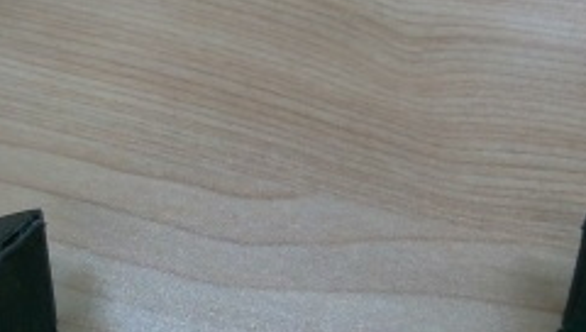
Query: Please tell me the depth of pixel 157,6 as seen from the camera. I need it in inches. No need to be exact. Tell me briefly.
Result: The z-distance from the camera to pixel 157,6 is 5 in.
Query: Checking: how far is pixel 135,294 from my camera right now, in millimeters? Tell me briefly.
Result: The distance from the camera to pixel 135,294 is 97 mm.
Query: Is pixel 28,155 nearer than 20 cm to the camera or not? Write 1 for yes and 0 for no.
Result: 1
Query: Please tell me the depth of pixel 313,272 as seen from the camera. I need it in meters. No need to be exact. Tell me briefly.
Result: Pixel 313,272 sits 0.10 m from the camera.
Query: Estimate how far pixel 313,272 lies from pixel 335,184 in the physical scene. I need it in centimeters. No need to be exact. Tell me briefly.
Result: The vector from pixel 335,184 to pixel 313,272 has a length of 2 cm.
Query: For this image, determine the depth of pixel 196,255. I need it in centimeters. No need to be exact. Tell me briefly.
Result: The camera is separated from pixel 196,255 by 10 cm.
